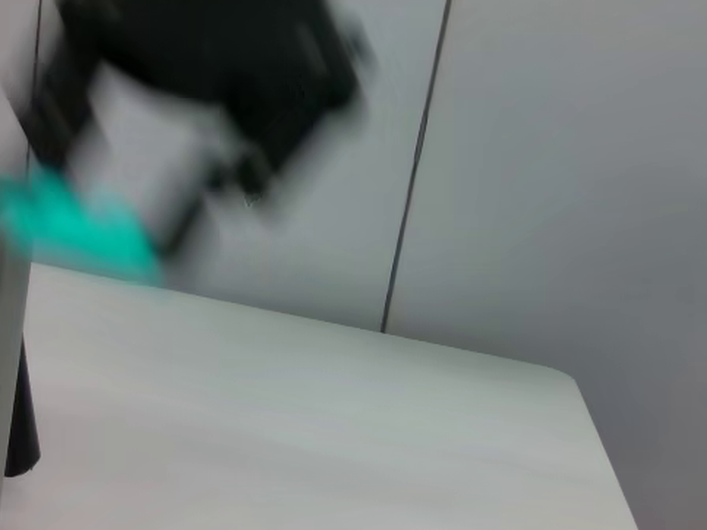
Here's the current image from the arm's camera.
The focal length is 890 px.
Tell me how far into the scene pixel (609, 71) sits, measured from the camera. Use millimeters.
842mm
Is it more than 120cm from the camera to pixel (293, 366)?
no
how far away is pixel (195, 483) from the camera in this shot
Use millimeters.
532mm
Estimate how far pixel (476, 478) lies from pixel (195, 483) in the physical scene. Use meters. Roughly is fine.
0.20m
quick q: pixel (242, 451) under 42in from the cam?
yes
